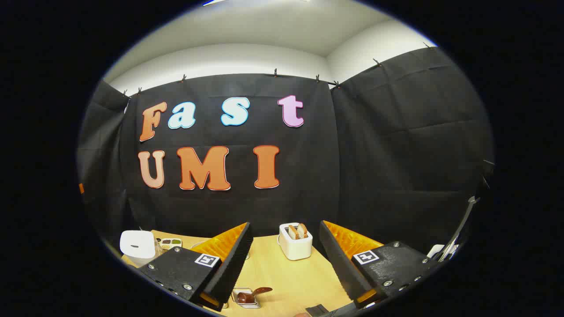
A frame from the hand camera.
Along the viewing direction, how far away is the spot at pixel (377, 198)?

26.2 inches.

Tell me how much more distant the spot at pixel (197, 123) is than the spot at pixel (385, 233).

Something like 7.0 inches.

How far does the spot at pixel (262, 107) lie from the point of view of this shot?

Its depth is about 33.2 inches.

